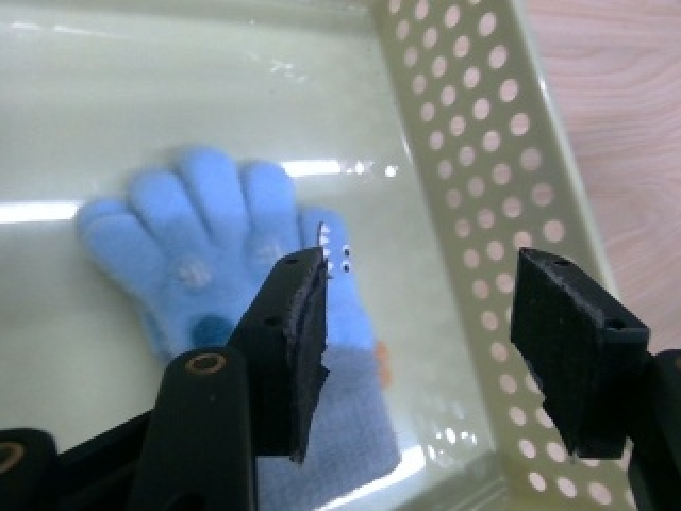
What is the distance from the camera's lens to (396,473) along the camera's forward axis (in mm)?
199

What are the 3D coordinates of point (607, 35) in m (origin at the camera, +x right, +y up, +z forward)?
(0.219, 0.181, 0.359)

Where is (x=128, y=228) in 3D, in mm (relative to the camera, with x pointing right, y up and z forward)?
(-71, 9, 162)

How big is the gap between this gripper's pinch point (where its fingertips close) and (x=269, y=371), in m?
0.05

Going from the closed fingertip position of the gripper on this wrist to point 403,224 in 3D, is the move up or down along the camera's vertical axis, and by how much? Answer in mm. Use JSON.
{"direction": "up", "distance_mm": 23}

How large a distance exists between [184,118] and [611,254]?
0.27 m

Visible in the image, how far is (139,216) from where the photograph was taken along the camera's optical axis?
167 mm

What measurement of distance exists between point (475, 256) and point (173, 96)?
14.7 centimetres

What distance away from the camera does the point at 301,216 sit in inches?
7.50

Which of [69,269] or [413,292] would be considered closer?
[69,269]

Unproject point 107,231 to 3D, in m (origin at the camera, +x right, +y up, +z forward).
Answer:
(-0.077, 0.008, 0.161)

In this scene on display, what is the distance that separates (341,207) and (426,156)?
5.2 cm

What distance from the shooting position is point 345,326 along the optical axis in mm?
176

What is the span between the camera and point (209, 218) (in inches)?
6.78

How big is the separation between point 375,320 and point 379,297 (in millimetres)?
11

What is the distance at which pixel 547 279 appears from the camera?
8.1 cm

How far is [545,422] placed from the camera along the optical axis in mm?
190

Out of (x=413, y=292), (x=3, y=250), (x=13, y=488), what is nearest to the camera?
(x=13, y=488)

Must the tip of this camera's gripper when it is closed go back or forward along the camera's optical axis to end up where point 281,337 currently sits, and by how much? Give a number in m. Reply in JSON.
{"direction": "back", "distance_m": 0.044}

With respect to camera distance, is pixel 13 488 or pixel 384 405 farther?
pixel 384 405

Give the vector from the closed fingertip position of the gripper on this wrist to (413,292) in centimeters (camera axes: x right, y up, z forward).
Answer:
(1.6, -1.1, 11.0)

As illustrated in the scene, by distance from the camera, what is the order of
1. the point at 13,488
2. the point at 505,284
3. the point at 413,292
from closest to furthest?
the point at 13,488 < the point at 505,284 < the point at 413,292

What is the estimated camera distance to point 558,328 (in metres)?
0.08

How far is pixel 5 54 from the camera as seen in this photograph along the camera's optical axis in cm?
17.4

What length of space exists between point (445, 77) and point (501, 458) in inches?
7.22

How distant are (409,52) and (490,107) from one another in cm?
6.1

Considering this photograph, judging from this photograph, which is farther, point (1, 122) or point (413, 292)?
point (413, 292)
